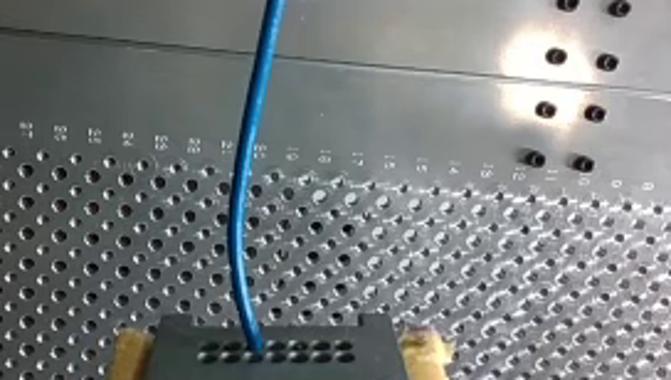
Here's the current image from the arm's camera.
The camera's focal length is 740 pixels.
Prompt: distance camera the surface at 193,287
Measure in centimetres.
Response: 46.6

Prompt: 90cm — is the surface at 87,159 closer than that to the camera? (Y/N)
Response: Y

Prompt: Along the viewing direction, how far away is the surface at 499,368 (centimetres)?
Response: 50.0

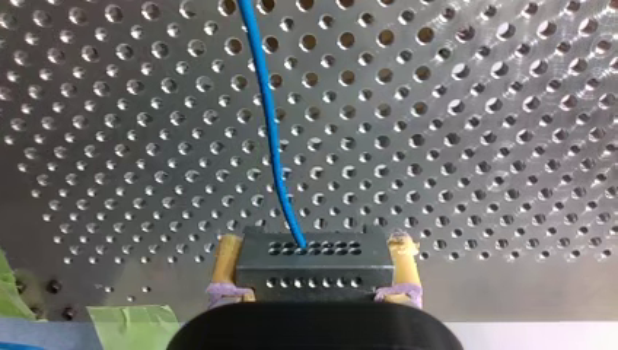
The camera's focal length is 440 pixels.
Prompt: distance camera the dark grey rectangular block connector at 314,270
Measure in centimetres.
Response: 10.8

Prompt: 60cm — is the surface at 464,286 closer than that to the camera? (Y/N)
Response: Y

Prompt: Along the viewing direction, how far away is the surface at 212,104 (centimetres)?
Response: 25.0

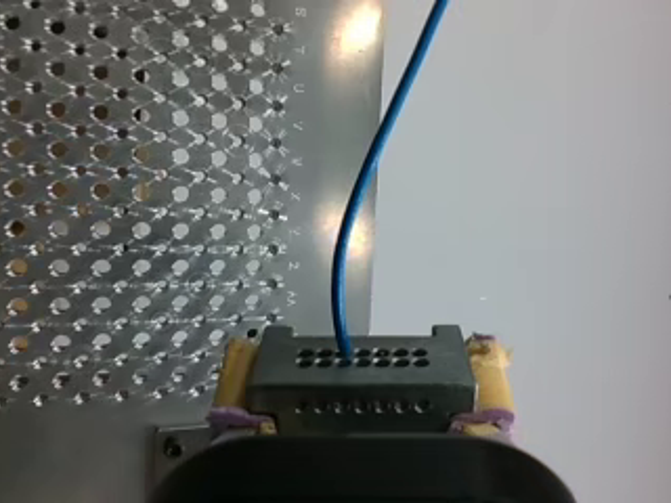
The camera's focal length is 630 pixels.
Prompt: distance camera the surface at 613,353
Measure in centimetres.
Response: 118.3

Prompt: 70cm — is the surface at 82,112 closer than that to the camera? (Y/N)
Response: Y

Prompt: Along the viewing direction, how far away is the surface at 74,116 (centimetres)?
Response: 32.6

